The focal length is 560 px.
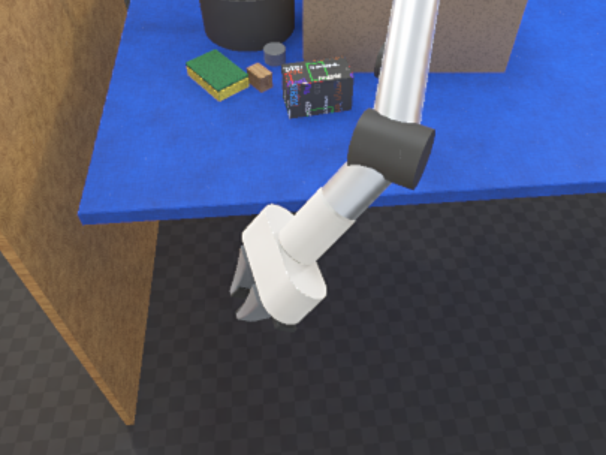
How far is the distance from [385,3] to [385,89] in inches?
22.21

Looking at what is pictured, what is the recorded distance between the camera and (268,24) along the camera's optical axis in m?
1.086

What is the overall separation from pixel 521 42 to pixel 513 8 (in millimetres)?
193

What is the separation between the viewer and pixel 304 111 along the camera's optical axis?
0.992m

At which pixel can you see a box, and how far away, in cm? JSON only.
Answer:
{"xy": [317, 87], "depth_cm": 95.5}

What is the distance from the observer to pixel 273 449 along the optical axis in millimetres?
1514

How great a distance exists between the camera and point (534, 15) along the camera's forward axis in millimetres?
1204

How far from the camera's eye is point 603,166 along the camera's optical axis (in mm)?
921

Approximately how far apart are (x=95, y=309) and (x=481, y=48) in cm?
99.3

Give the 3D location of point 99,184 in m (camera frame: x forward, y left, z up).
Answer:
(0.907, 0.326, 0.070)

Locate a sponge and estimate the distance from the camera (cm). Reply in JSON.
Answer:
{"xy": [217, 75], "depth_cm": 103.1}

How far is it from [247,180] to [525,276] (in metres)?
1.252

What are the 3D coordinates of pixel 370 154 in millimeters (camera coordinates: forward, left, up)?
(462, -56, 61)

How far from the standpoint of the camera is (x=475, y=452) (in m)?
1.499

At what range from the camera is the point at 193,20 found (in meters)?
1.197

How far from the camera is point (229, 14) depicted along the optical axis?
1059mm
